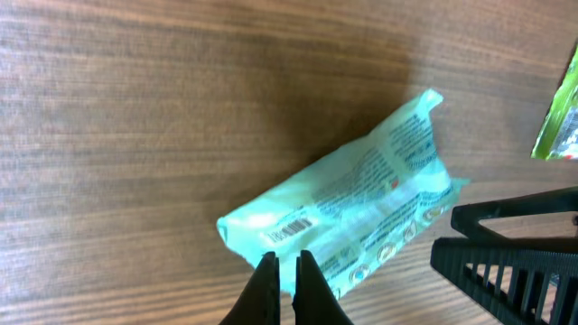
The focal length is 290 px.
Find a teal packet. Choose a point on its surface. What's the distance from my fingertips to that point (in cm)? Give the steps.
Where the fingertips would meet: at (287, 267), depth ≈ 9.5 cm
Teal packet: at (356, 204), depth ≈ 14.6 cm
Forward = object depth - fingertip depth = 14.6 - 9.5 = 5.1 cm
Right of the fingertips ≈ 3.4 cm
Down from the fingertips ≈ -1.3 cm
Distance = √(forward² + right² + down²) = √(5.1² + 3.4² + (-1.3)²) = 6.3 cm
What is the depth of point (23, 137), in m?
0.11
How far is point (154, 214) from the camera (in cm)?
13.8
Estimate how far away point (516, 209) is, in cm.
16.9
